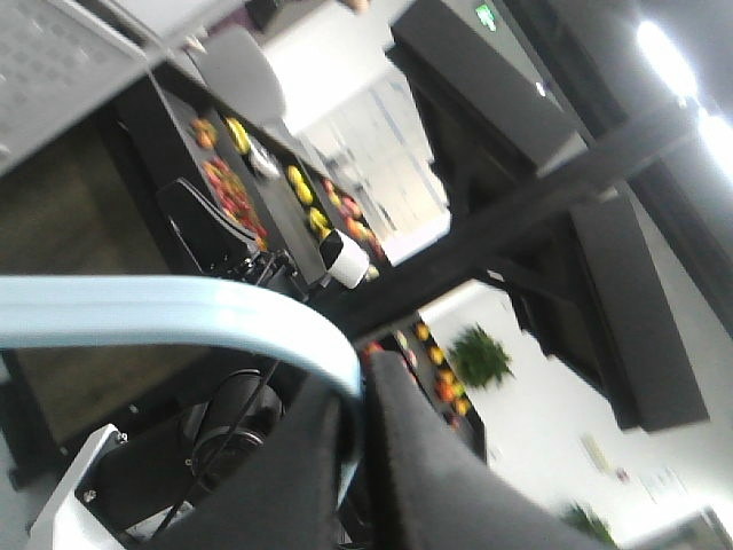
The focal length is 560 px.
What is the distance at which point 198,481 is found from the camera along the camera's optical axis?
1.407 ft

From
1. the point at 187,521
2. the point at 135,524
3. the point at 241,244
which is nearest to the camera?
the point at 187,521

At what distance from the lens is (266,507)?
2.54 inches

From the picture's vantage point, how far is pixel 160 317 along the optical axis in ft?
0.284

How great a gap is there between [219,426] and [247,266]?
124 mm

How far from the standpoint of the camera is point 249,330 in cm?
9.1

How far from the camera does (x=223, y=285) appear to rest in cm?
9.4

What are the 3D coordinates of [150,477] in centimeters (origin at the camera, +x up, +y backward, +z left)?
(-18.8, -46.3, 16.5)

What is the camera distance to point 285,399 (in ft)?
1.467

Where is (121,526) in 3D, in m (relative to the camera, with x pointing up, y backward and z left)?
(-0.232, -0.470, 0.191)

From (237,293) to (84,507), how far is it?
48.1cm

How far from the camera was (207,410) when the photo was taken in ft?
1.481

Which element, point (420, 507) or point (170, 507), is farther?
point (170, 507)

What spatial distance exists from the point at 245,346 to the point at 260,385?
1.191 ft

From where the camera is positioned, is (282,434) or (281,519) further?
(282,434)

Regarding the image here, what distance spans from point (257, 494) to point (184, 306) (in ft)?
0.107

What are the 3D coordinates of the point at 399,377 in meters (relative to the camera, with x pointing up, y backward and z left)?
(-0.024, -0.102, -0.009)

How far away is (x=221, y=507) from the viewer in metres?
0.065

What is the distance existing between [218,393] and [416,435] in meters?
0.401

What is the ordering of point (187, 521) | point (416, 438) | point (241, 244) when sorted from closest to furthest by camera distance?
point (187, 521) < point (416, 438) < point (241, 244)

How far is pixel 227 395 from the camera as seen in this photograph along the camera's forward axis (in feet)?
1.457

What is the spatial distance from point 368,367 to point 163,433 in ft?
1.363

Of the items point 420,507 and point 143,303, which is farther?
point 143,303
